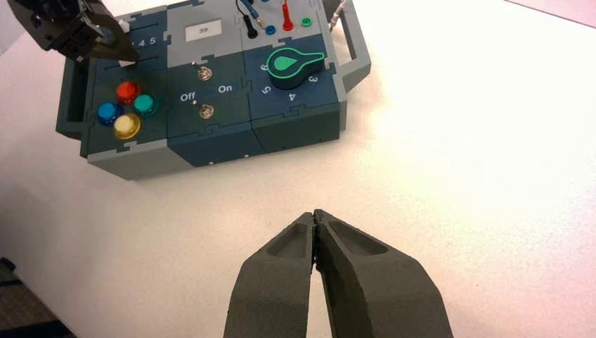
> Depth to the point at (15, 32), please. Answer in cm.
Around 56.3 cm.
> how far away is the point at (506, 211) from the camera in this shot
Answer in cm.
Around 35.6 cm.
> need distance the point at (393, 303) to the point at (514, 70)
Answer in cm.
Around 47.5 cm.
> What depth would a depth sensor at the camera report for the point at (514, 70), in cm?
Around 41.4 cm.
> depth from camera for the point at (393, 303)
Answer in cm.
Around 7.0 cm.
> Distance, the point at (579, 311) to the point at (15, 32), in cm?
Around 95.8 cm.
> What depth does the camera see the point at (579, 311) at, in cm?
Around 31.5 cm.
> Q: distance between the point at (199, 203) and the point at (113, 124), in cm?
Around 14.4 cm.
